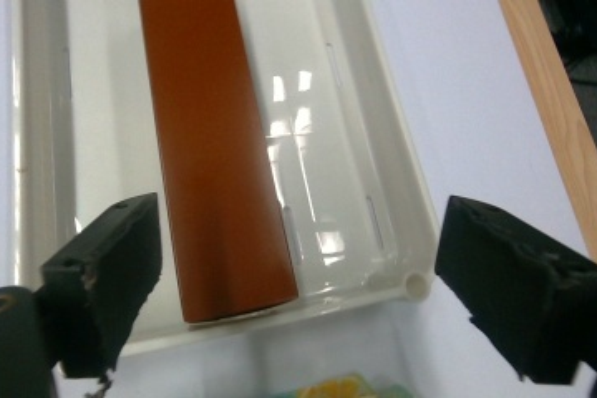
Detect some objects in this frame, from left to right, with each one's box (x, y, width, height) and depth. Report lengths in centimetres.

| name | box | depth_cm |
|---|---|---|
| white plastic tray | [15, 0, 423, 353] | 22.4 |
| brown rectangular box | [141, 0, 156, 322] | 14.9 |

